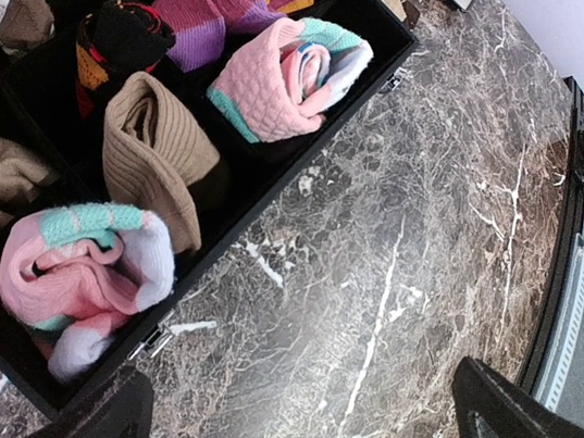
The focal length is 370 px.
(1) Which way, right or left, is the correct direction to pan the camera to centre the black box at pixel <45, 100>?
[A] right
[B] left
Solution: [B] left
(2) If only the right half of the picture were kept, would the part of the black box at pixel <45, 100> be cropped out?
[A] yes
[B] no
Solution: [A] yes
